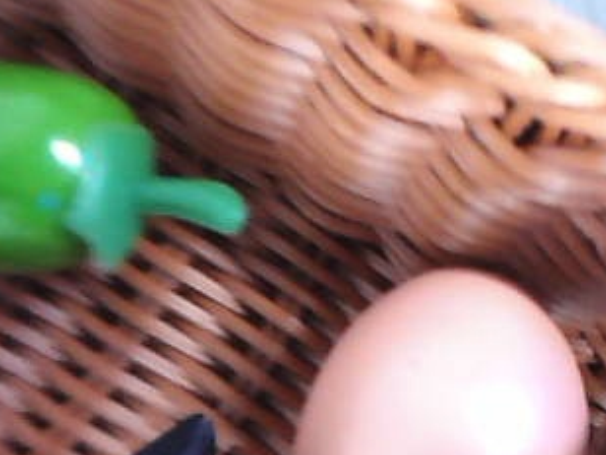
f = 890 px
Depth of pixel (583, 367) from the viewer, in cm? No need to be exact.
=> I'd estimate 16 centimetres.
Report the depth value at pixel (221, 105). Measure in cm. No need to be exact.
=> Close to 15 centimetres.
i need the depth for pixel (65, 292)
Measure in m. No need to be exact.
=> It's roughly 0.17 metres from the lens.
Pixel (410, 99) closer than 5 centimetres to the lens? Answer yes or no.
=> no
